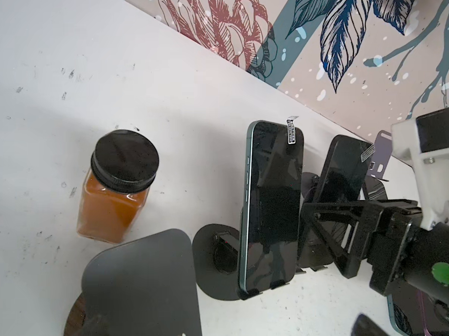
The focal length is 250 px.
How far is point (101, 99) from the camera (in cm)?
31.5
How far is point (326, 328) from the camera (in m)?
0.320
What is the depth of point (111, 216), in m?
0.196
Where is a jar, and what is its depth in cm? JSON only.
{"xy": [123, 161], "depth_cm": 16.8}
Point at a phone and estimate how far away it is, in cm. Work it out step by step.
Pixel: (273, 157)
Opposite edges: (265, 289), (277, 124)
Apparent size = √((277 - 265)² + (289 - 124)²) = 165 px
Actual size ≈ 14.4 cm
Depth = focal length · actual size / apparent size = 250 · 14.4 / 165 = 21.8 cm
